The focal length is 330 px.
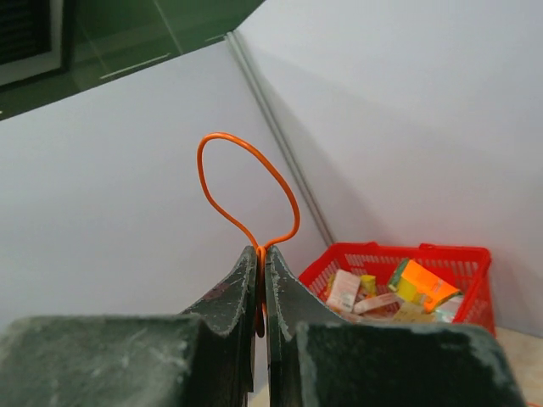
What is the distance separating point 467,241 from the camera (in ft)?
2.496

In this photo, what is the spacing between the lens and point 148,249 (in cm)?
84.0

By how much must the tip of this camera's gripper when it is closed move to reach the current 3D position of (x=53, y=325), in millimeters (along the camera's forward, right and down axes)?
(-116, -18, -8)

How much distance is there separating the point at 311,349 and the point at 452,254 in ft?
2.753

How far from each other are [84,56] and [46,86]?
46.0 cm

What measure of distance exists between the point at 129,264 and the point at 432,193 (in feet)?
2.443

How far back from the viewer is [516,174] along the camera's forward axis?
0.606 meters

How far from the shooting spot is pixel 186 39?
6.598 ft

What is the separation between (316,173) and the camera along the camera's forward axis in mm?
1040

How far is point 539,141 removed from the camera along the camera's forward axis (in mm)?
553

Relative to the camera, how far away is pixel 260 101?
101.4cm

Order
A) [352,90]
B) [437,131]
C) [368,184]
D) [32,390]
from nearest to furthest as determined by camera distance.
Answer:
[32,390] → [437,131] → [352,90] → [368,184]

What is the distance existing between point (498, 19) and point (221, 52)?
681 millimetres

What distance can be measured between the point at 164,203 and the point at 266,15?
21.71 inches

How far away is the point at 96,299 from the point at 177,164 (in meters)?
0.384

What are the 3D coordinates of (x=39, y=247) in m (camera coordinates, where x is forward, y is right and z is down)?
(0.718, -0.506, 0.089)

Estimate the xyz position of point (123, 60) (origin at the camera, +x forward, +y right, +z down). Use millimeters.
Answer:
(2328, -1045, -1030)

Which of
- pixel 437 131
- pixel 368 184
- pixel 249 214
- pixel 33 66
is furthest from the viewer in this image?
pixel 33 66

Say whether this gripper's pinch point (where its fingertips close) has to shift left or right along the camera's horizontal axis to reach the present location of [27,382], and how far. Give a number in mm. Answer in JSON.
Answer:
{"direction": "left", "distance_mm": 18}

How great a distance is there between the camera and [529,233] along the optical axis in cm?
64.7

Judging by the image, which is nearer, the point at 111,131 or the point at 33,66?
the point at 111,131

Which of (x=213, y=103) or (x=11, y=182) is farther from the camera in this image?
(x=213, y=103)

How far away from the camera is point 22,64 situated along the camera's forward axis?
8.353 feet

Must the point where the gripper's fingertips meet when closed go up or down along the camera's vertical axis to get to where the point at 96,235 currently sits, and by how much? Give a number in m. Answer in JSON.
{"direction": "down", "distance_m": 0.048}

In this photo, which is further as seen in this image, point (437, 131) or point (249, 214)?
point (249, 214)

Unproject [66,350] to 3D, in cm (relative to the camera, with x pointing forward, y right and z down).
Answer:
(3.1, -1.9, 1.4)

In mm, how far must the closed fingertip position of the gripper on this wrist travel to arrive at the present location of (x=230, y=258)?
835
